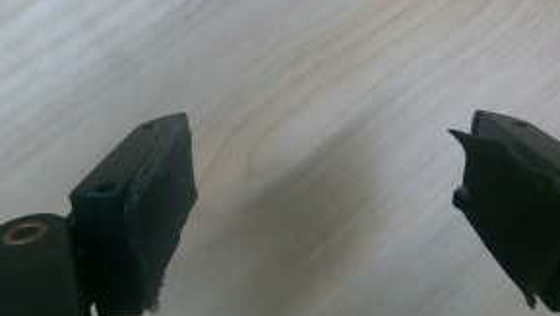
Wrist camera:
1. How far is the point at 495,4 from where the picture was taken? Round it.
approximately 14cm
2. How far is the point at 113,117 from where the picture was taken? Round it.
approximately 13cm
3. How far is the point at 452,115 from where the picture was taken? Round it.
approximately 14cm
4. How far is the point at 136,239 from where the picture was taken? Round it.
approximately 7cm
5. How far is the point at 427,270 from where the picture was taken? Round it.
approximately 14cm
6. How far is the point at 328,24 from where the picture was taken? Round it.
approximately 14cm
